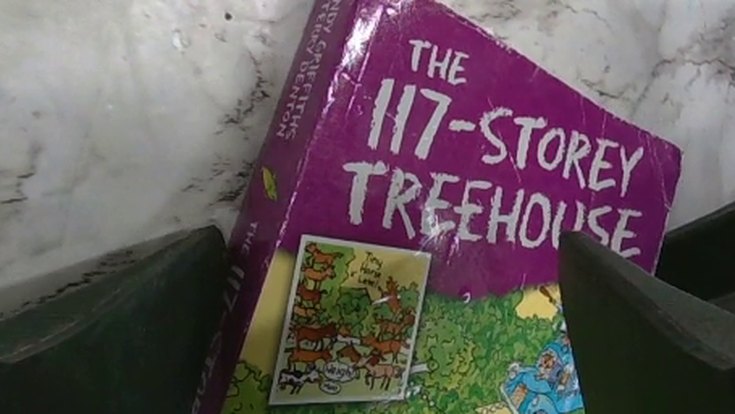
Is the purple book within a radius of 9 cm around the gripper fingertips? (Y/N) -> Y
